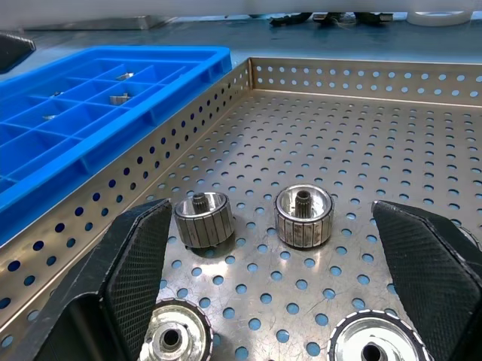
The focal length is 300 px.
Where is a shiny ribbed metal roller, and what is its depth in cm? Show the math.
Location: (203, 216)
Opposite edges: (177, 225), (231, 214)
Size in the image = √((231 − 177)² + (225 − 214)²) = 55 px
Actual size ≈ 3.5 cm
Distance = focal length × actual size / size in the image = 300 × 3.5 / 55 = 19.1 cm
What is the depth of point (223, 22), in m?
0.725
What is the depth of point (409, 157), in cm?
23.6
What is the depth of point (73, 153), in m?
0.190
